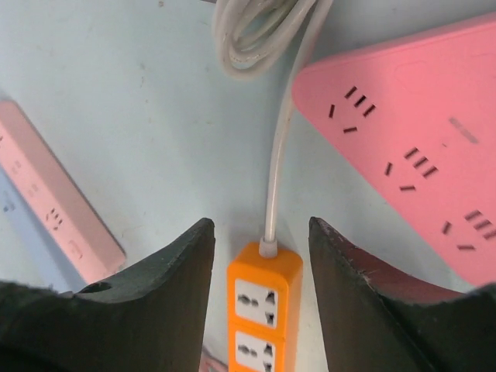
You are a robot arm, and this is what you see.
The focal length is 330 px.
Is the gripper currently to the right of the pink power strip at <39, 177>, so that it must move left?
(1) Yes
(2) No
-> (1) Yes
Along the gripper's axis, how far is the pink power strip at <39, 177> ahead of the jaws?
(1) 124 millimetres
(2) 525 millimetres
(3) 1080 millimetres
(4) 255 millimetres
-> (1) 124 millimetres
